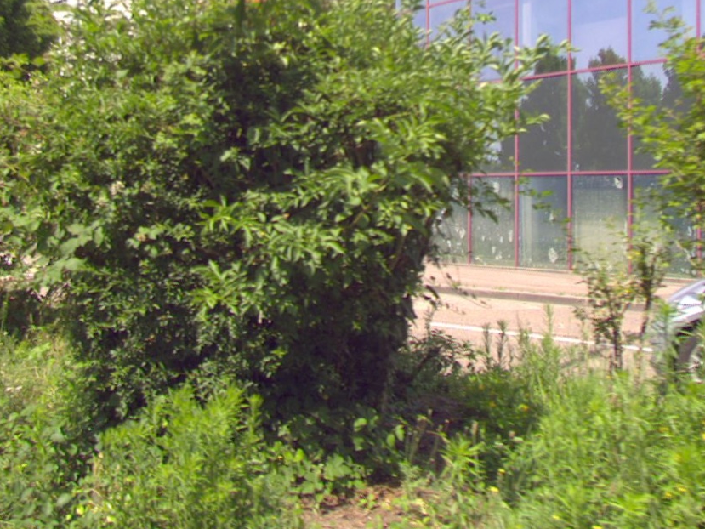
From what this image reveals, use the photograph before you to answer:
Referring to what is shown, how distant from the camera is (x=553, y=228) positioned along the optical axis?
366 cm

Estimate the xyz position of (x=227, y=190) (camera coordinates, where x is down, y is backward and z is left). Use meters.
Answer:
(-0.29, -3.46, 0.52)

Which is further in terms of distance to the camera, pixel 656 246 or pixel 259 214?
pixel 656 246

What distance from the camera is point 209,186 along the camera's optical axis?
136 inches

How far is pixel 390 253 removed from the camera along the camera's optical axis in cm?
320

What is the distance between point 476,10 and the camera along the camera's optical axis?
10.7 ft

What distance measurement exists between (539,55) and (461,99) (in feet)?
1.03

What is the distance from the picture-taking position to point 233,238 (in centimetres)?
342

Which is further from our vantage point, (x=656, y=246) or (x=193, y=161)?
(x=656, y=246)

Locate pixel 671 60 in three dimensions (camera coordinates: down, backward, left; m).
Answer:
(-0.81, -3.52, -1.30)

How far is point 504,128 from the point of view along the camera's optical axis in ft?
10.6

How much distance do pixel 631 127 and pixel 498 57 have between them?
0.82 m

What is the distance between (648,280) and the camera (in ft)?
12.2

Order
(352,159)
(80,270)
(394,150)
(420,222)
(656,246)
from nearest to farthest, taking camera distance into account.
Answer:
(394,150) → (420,222) → (352,159) → (656,246) → (80,270)

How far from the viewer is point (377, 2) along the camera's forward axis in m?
3.44

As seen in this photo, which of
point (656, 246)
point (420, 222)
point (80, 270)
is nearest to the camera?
point (420, 222)

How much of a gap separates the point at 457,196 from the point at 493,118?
376mm

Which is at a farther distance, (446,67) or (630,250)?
(630,250)

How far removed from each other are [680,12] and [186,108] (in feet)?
6.32

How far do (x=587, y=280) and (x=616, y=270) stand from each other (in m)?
0.26

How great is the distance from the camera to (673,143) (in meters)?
3.84

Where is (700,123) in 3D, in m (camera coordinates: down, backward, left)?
(-0.60, -3.77, -1.50)

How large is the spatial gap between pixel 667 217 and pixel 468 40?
1339 mm
